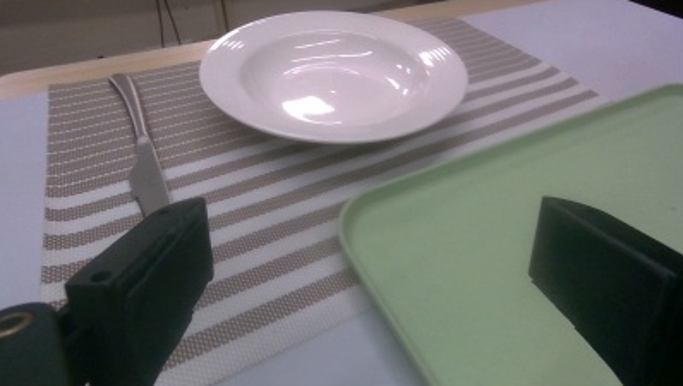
What's the camera depth reading for the point at (390, 78) in inches? Answer in a sentence.
Answer:
In camera coordinates, the point at (390, 78) has a depth of 13.1 inches.
Estimate the camera's range to the point at (271, 45). In inches, please. Answer in a sentence.
Answer:
The z-distance from the camera to the point at (271, 45) is 13.3 inches.
The point at (361, 107) or the point at (460, 196), which one's closer? Answer in a sentence.
Answer:
Out of the point at (460, 196) and the point at (361, 107), closest to the camera is the point at (460, 196).
Does the point at (287, 177) lie beyond 7 inches of the camera? Reply YES or NO.
Answer:
YES
the point at (64, 172) vs the point at (6, 83), which is further away
Answer in a sentence.
Answer:
Between the point at (64, 172) and the point at (6, 83), the one lying at greater depth is the point at (6, 83).
